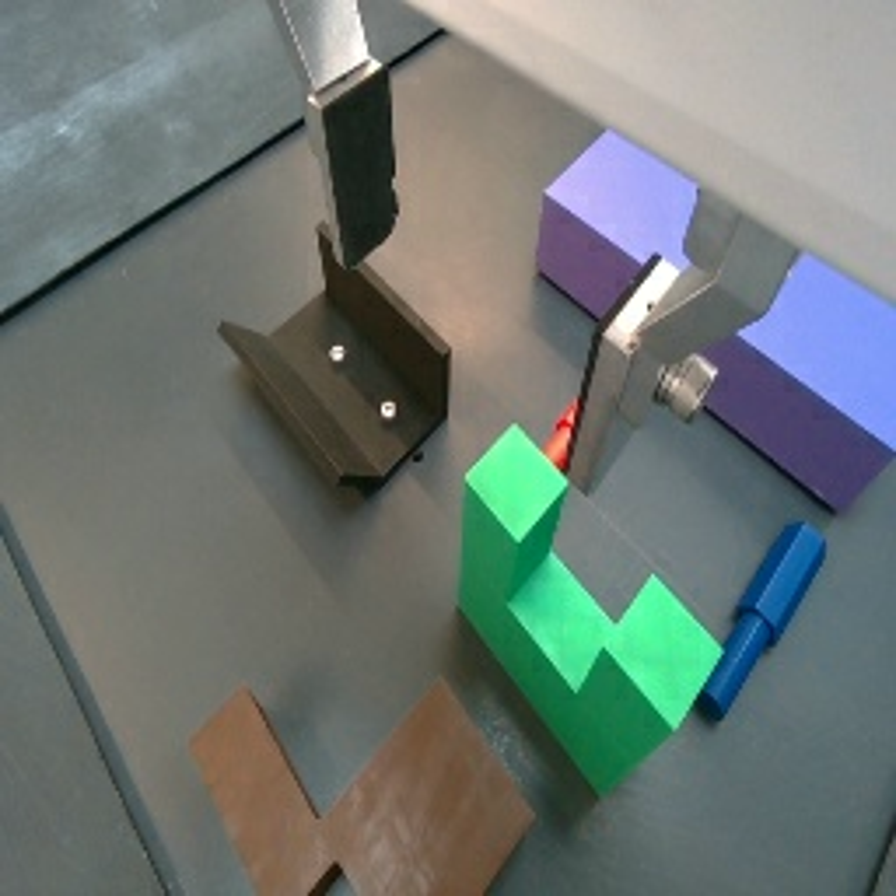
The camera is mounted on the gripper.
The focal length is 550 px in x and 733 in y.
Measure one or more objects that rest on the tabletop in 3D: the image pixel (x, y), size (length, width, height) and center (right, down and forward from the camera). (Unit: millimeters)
green block: [610, 691]; [97, 33, 99]; [49, 60, 243] mm
black metal bracket: [355, 376]; [125, 88, 46]; [-72, -39, 341] mm

